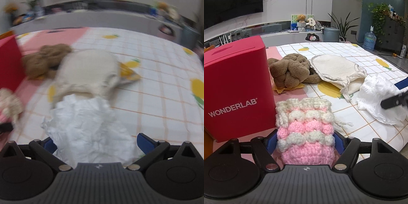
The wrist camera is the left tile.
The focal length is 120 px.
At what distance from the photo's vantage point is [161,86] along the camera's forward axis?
0.225 m

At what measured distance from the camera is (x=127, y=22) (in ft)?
4.066

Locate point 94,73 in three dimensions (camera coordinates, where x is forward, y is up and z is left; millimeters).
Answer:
(206, 51, 14)

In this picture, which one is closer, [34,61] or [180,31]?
[34,61]

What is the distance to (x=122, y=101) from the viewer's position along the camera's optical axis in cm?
20.3

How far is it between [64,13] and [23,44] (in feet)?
4.716

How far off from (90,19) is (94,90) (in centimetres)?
158.5

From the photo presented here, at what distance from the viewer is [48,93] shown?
0.217 metres

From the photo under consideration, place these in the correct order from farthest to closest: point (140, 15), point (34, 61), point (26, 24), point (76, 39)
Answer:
point (26, 24) → point (140, 15) → point (76, 39) → point (34, 61)

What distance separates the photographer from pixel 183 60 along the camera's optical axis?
0.302 metres

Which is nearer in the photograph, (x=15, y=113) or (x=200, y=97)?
(x=15, y=113)

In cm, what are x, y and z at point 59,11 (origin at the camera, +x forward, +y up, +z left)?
(144.5, 153.1, 70.1)

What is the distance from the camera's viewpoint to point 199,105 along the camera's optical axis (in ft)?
0.638

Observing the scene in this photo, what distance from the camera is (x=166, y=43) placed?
37.2 cm

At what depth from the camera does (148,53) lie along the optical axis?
30.7 centimetres

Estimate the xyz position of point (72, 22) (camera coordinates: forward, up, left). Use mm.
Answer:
(1383, 1159, 424)

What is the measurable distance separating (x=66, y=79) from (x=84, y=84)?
3.9 centimetres

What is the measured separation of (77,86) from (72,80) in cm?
2.1

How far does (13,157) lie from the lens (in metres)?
0.052

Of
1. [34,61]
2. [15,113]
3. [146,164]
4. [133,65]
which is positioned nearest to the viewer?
[146,164]

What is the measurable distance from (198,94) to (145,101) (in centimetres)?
15.9

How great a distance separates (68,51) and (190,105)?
0.982ft

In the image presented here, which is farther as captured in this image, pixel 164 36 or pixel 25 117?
pixel 164 36
